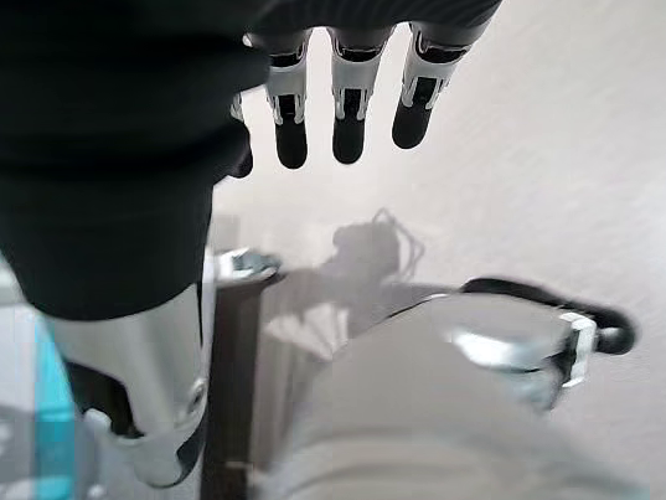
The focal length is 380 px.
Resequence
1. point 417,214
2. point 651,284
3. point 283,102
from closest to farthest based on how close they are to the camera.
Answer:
point 283,102
point 651,284
point 417,214

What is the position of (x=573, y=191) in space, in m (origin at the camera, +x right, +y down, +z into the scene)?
(0.342, -0.082, 0.549)

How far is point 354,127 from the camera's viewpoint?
16.4 cm

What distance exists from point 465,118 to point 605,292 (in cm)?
33.5

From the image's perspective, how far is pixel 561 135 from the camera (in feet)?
1.842

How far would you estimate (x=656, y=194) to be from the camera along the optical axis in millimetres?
496

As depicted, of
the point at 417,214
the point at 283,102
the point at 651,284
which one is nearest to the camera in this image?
the point at 283,102

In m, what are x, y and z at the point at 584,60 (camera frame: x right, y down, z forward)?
(0.359, -0.271, 0.549)

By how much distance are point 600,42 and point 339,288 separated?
56.7 cm

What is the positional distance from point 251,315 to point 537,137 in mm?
669

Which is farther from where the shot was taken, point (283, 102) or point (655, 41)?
point (655, 41)

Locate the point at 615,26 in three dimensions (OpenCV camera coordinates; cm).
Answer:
(39.0, -30.9, 52.8)

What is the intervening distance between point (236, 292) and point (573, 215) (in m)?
0.699

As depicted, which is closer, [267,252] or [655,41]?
[655,41]

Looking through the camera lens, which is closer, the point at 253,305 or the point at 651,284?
the point at 651,284

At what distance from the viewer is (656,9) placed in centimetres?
50.3

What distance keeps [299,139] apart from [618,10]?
61.6cm

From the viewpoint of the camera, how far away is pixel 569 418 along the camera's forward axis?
0.547 meters

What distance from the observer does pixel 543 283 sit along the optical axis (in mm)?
564

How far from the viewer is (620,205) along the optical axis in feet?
1.692

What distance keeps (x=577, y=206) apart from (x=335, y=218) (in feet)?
1.356

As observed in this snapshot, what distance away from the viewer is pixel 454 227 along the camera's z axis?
0.644 m

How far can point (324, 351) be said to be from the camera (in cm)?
77.8
